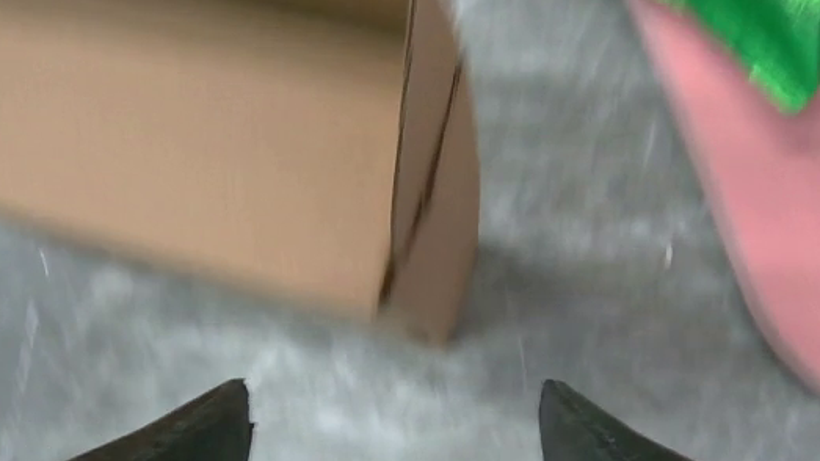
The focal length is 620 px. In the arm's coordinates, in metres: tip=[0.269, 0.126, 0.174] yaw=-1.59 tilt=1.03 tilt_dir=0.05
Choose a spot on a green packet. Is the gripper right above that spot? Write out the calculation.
Green packet: at (773, 2)
Spot straight below the gripper: (449, 404)
Gap right in the image ≈ 0.135 m
Gap up in the image ≈ 0.155 m
Image right, in the arm's axes = (cos(yaw), sin(yaw)) = (cos(-1.59), sin(-1.59)) = (-0.019, -1.000)
Image up, in the arm's axes = (-sin(yaw), cos(yaw)) = (1.000, -0.019)
Move = gap right × image right + gap up × image up = 0.135 × (-0.019, -1.000) + 0.155 × (1.000, -0.019) = (0.152, -0.138) m
New position = tip + move = (0.269, 0.126) + (0.152, -0.138) = (0.421, -0.012) m
Length of the move = √(0.152² + (-0.138)²) = 0.205 m
Lined up (within 0.02 m)? 0.205 ≥ 0.02, so no
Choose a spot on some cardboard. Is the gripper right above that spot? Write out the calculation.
Cardboard: at (203, 110)
Spot straight below the gripper: (449, 404)
Gap right in the image ≈ -0.045 m
Gap up in the image ≈ 0.069 m
Image right, in the arm's axes = (cos(yaw), sin(yaw)) = (cos(-1.59), sin(-1.59)) = (-0.019, -1.000)
Image up, in the arm's axes = (-sin(yaw), cos(yaw)) = (1.000, -0.019)
Move = gap right × image right + gap up × image up = -0.045 × (-0.019, -1.000) + 0.069 × (1.000, -0.019) = (0.070, 0.044) m
New position = tip + move = (0.269, 0.126) + (0.070, 0.044) = (0.339, 0.170) m
Length of the move = √(0.070² + 0.044²) = 0.083 m
Lined up (within 0.02 m)? 0.083 ≥ 0.02, so no
